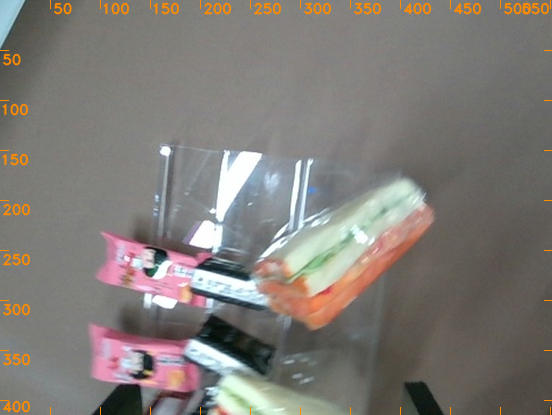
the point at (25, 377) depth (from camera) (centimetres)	55
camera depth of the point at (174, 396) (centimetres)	49
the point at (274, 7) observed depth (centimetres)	50
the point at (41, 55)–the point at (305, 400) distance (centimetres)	48
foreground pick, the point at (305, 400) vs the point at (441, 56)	point at (305, 400)
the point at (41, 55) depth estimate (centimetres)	53
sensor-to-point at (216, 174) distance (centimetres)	52
